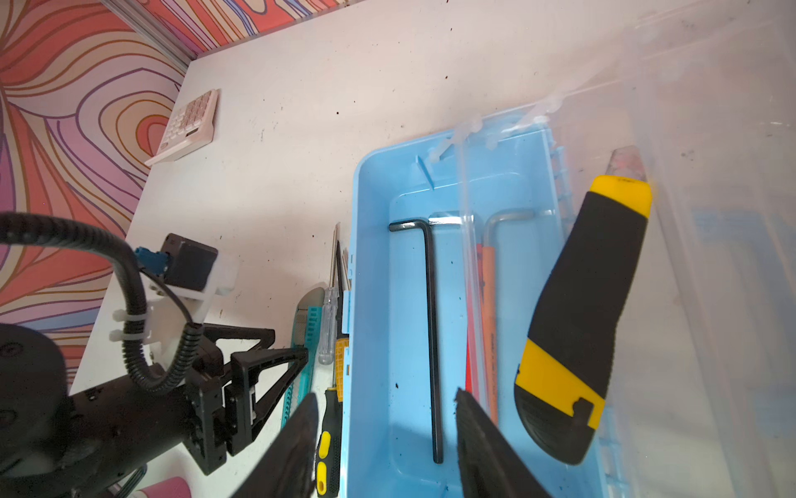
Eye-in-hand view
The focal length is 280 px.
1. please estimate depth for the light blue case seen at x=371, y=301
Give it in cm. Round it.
25
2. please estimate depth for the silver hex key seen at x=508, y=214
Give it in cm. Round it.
25
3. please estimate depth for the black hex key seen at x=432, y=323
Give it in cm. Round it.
26
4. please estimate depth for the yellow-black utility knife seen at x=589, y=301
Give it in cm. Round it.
14
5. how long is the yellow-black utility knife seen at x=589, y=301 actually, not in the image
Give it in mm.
143
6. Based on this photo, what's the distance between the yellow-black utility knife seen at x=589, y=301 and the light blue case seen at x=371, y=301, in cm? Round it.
16
